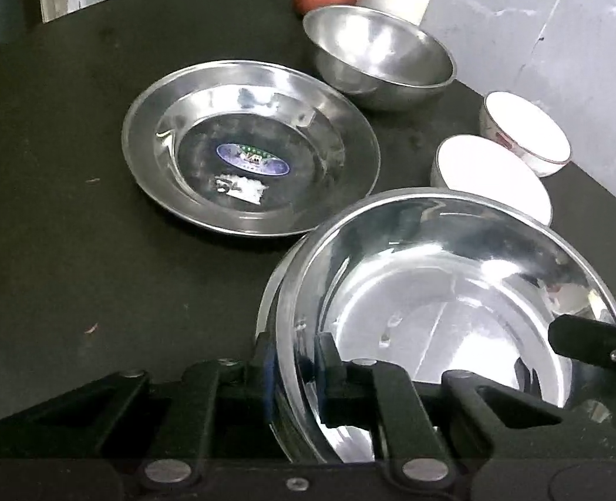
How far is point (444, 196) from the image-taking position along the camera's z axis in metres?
0.189

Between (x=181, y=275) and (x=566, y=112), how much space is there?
0.376 m

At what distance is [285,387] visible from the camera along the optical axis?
13.5 centimetres

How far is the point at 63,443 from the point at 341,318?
127 millimetres

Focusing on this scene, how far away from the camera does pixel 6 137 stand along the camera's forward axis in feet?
0.794

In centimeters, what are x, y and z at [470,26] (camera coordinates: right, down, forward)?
(16.0, -21.7, 36.8)

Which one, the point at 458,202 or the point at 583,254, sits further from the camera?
the point at 583,254

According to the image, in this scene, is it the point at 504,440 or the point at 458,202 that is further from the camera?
the point at 458,202

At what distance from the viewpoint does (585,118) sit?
0.347 m

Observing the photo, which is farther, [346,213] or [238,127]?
[238,127]

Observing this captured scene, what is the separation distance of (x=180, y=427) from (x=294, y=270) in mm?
93

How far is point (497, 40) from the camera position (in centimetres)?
36.0

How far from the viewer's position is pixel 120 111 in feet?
0.907

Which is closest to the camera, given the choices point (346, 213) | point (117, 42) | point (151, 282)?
point (346, 213)

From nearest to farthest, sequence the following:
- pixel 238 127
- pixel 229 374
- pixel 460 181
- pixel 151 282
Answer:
pixel 229 374 < pixel 151 282 < pixel 460 181 < pixel 238 127

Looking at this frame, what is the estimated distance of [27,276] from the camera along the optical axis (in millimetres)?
194

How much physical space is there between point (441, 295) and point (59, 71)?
323mm

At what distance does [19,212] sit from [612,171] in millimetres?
497

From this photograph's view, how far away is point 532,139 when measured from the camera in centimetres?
30.8

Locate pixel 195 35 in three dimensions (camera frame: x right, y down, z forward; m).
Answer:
(-0.101, -0.194, 0.353)

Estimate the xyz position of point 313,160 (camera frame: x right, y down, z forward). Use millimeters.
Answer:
(4, -59, 285)

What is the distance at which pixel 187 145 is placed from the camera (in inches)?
10.55

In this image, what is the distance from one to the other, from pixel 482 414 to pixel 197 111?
10.30 inches
